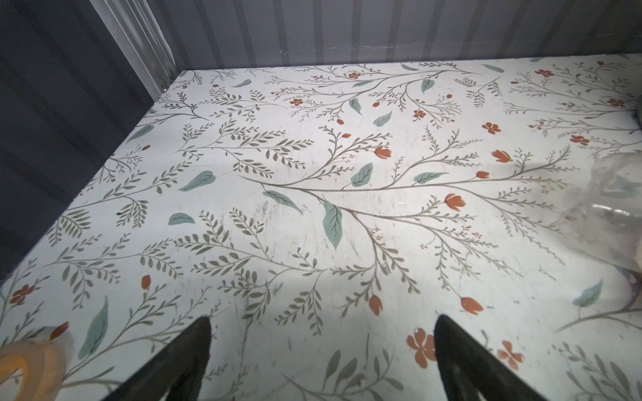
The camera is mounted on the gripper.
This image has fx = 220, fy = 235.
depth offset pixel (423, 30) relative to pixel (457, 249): 179 millimeters
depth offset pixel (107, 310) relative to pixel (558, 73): -136 millimeters
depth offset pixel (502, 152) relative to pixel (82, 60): -72 millimeters
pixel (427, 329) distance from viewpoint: 130 millimeters
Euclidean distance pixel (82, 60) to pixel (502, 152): 488 millimeters
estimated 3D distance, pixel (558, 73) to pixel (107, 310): 509 millimeters
